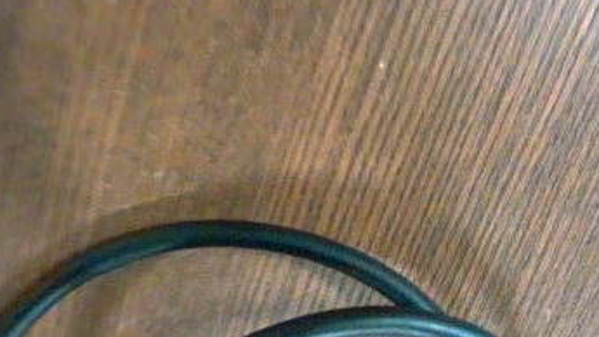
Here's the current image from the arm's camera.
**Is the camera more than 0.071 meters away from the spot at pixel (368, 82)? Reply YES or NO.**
YES

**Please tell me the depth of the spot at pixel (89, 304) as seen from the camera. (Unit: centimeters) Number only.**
12.0

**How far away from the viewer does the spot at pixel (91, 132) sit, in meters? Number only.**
0.112

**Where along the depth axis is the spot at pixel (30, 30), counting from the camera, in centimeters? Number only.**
10.9

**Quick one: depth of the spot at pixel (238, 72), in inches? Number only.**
4.3

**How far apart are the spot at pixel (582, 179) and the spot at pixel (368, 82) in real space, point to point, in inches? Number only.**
1.9

